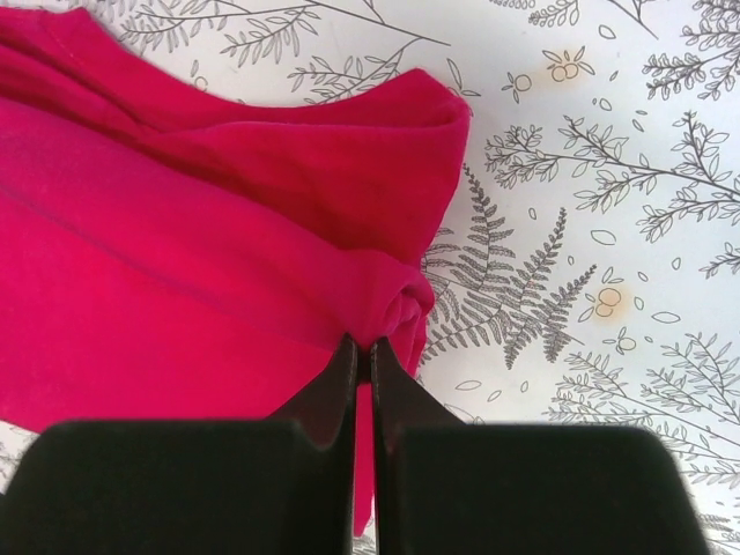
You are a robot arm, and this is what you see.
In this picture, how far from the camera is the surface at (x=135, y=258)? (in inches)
Its depth is about 6.9 in.
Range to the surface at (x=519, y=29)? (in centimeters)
Around 16.0 cm.
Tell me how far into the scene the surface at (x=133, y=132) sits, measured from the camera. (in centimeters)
19.2 cm from the camera.
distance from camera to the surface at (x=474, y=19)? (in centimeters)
I'd estimate 16.2 cm.
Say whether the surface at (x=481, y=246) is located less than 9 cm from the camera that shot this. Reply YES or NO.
NO
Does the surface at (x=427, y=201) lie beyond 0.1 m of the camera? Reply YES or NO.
YES
